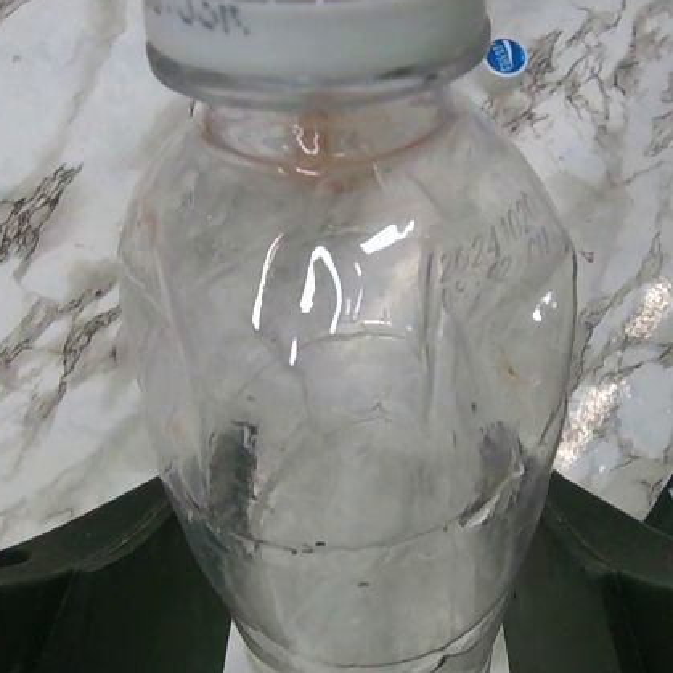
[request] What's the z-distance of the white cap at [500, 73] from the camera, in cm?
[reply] 37.8 cm
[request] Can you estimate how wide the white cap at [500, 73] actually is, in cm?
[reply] 2.5 cm
